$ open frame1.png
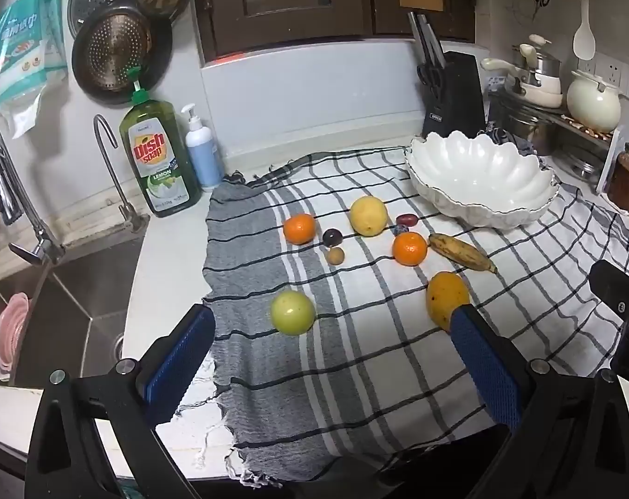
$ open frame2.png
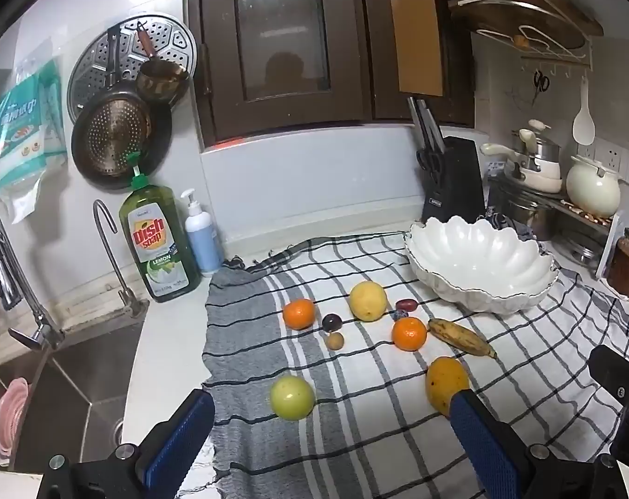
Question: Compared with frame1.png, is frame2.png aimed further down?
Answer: no

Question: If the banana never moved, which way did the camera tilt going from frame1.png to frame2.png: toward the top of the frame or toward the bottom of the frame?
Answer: toward the top of the frame

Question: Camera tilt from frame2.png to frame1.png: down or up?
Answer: down

